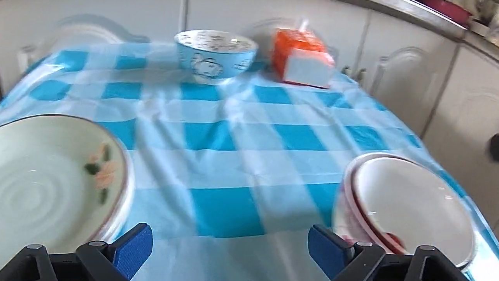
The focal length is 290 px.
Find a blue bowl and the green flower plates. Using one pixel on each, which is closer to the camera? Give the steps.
Blue bowl: pixel (216, 56), depth ≈ 35.2 cm
Green flower plates: pixel (30, 184), depth ≈ 20.6 cm
Comparison: 20.6 < 35.2
Closer: green flower plates
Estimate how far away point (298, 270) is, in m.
0.196
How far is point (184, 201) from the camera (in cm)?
23.1
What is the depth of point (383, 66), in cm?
61.9
